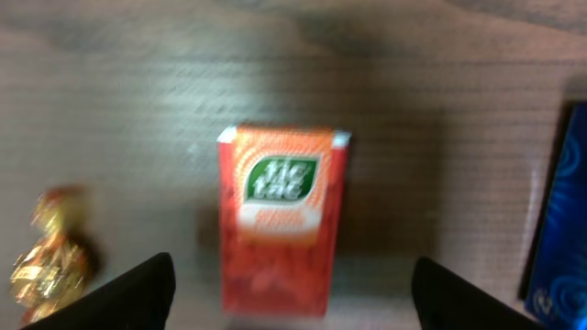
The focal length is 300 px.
Operator: If this picture were rotated 180 degrees, would the gold-wrapped candy @ [50, 257] end up to the left or right of the blue packet @ [559, 220]?
Robot: right
Operator: Suppose the gold-wrapped candy @ [50, 257] moved straight down the image without any sideways drift. Would it end up in the left half of the frame?
Robot: yes
Operator: When packing items in order from the camera's right side to its left side, would the gripper be packed before the blue packet @ [559, 220]?
Robot: no
